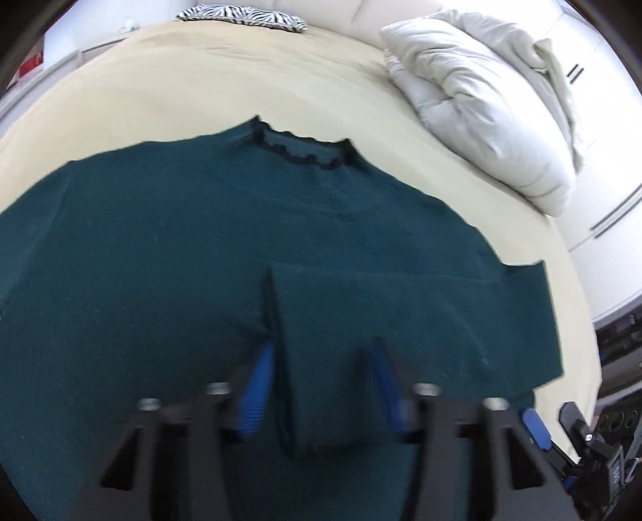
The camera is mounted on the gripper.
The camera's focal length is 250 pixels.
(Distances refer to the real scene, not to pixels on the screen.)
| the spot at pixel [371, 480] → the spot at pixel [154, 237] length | 19.1 centimetres |
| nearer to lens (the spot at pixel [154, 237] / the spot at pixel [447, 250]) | the spot at pixel [154, 237] |
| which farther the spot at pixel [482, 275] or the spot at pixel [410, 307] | the spot at pixel [482, 275] |
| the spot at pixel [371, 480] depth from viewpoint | 10.1 centimetres |
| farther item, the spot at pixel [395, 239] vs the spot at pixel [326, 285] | the spot at pixel [395, 239] |
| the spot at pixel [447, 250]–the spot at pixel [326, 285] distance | 13.5 centimetres |
